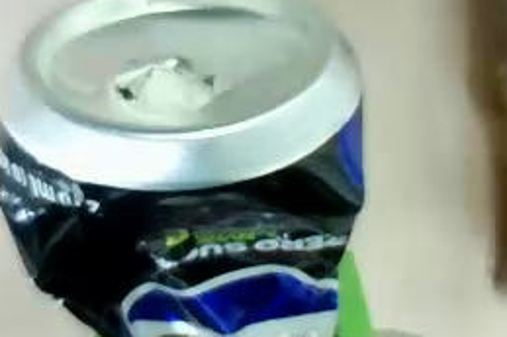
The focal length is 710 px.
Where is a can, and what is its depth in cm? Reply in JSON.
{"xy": [181, 181], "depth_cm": 9.3}
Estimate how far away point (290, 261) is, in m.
0.10
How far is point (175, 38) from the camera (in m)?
0.11
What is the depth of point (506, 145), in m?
0.22
